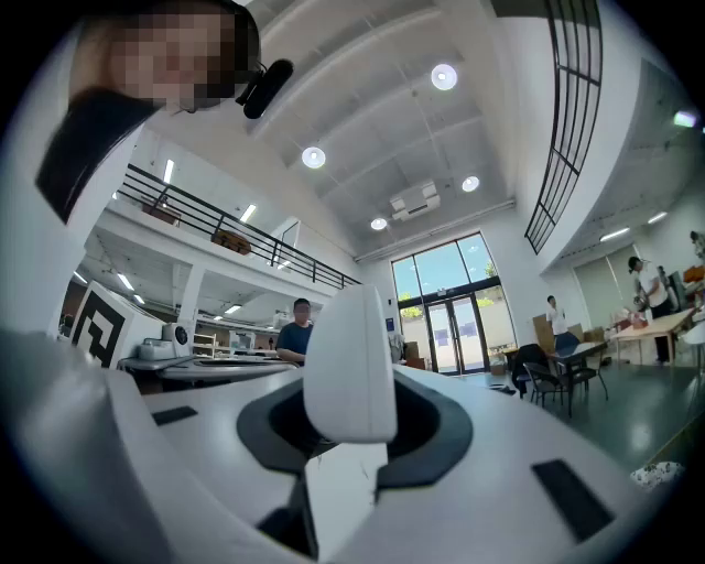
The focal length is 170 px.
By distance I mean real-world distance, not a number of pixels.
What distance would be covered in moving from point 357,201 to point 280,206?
7.543 feet

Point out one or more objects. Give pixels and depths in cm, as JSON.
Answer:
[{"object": "remote", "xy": [350, 362], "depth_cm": 7.2}]

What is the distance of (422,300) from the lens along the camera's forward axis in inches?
187.47

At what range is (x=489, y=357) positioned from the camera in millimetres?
3271

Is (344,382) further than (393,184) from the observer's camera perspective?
No

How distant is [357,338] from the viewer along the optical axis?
0.260ft

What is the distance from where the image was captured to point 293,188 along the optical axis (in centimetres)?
394.1

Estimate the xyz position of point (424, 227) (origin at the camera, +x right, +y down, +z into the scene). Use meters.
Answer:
(2.172, -1.742, 4.939)

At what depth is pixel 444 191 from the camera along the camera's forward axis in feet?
14.142

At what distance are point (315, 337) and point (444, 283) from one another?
511.0 cm

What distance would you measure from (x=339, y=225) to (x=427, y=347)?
4659mm

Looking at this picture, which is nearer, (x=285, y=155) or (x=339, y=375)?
(x=339, y=375)

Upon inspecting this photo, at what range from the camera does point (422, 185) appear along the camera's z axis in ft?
12.877

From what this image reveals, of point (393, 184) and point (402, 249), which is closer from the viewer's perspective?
point (393, 184)

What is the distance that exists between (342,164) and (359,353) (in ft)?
15.791

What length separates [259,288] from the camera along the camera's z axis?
2894 millimetres

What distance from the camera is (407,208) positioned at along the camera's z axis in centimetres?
454.1

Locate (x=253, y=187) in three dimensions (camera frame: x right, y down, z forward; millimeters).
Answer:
(-2295, -2118, 3096)
